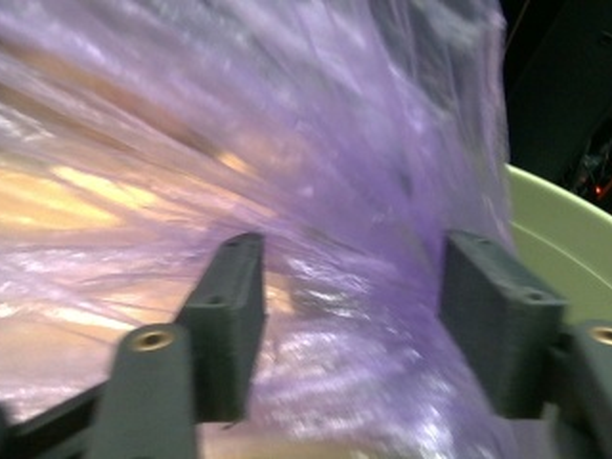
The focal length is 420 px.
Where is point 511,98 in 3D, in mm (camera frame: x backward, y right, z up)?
(-1463, 737, 469)

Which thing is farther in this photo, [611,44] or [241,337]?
[611,44]

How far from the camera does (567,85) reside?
133.7cm

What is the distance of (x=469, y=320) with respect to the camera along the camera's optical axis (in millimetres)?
84

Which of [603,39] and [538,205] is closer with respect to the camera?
[538,205]

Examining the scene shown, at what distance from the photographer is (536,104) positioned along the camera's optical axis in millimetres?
1415

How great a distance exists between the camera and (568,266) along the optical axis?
243 millimetres

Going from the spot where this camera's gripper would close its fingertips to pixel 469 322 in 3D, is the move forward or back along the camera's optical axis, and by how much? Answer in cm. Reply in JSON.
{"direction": "back", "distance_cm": 2.8}

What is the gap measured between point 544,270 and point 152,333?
0.826 ft

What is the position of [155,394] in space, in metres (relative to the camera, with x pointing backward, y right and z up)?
(-0.054, -0.019, -0.021)

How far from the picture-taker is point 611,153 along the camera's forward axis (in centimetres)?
172.7

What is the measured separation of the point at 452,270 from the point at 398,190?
3.0cm

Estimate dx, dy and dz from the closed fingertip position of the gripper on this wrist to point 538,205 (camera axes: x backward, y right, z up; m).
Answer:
(-0.132, 0.127, 0.021)

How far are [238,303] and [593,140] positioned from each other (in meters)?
2.063

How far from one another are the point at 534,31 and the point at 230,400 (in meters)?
1.596

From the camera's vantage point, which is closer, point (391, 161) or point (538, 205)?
point (391, 161)

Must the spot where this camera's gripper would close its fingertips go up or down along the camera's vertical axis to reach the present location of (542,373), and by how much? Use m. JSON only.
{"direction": "down", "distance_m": 0.018}

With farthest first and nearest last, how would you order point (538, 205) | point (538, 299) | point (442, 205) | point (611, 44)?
1. point (611, 44)
2. point (538, 205)
3. point (442, 205)
4. point (538, 299)

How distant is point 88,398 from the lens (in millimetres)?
64

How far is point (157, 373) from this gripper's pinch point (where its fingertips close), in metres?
0.064

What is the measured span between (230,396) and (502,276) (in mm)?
54

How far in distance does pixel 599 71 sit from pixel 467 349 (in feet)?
5.148

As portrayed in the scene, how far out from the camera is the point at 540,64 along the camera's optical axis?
1373 millimetres

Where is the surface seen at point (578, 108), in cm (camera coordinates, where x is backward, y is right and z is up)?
(-133.3, 89.6, 39.9)

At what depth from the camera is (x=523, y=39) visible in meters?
1.319

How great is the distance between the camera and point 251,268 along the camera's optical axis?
83 mm

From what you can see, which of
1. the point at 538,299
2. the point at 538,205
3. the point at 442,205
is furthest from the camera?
the point at 538,205
